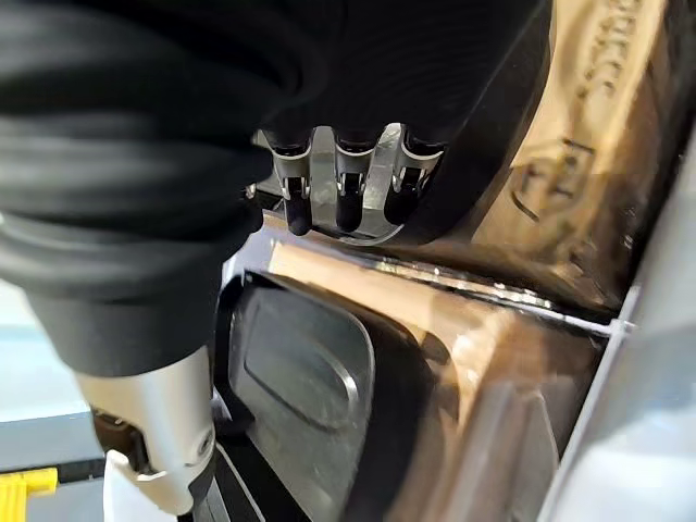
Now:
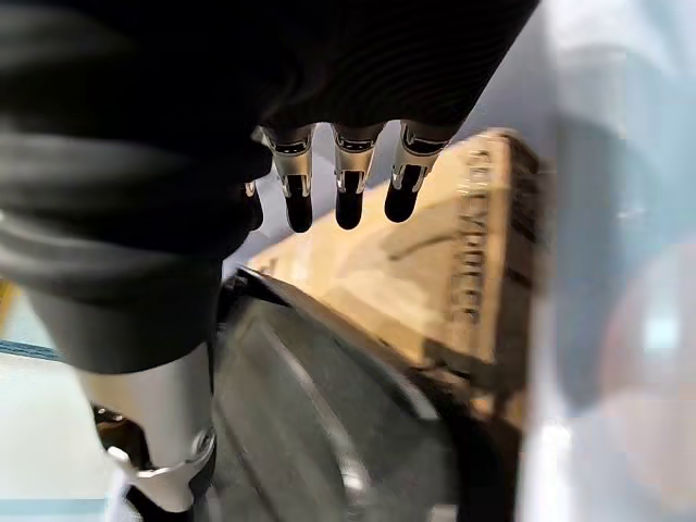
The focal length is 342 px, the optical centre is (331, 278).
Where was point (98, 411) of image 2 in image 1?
on the gripper
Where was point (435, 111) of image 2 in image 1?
on the gripper
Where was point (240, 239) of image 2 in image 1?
on the gripper
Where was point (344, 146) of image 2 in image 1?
on the gripper
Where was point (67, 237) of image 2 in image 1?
on the gripper
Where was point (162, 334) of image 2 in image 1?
on the gripper
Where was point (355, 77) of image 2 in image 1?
on the gripper
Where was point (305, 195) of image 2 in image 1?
on the gripper
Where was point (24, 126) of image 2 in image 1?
on the gripper
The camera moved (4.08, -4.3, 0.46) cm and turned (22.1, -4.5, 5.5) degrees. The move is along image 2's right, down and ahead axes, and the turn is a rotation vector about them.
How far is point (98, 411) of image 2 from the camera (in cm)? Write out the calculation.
Match in image 1: it moves with the camera, so can't triangulate
Depth ≈ 7.0 cm
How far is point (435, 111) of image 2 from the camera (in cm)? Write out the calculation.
Match in image 1: it moves with the camera, so can't triangulate
Depth ≈ 8.6 cm
